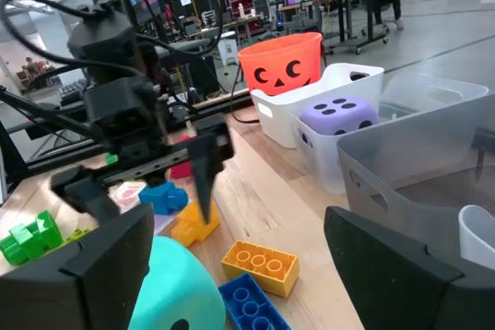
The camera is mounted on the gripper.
The photo shows the blue brick seen at (253,314), relative to the die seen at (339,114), on the left.
Compared with the yellow brick seen at (270,265), the jaws are further to the left in the image.
With the die as reference, camera depth of the blue brick seen at (253,314): closer.
Sliding the die over to the yellow brick seen at (270,265) would move it in the image in this vertical direction: down.
The vertical direction in the picture that takes the blue brick seen at (253,314) to the die is up.
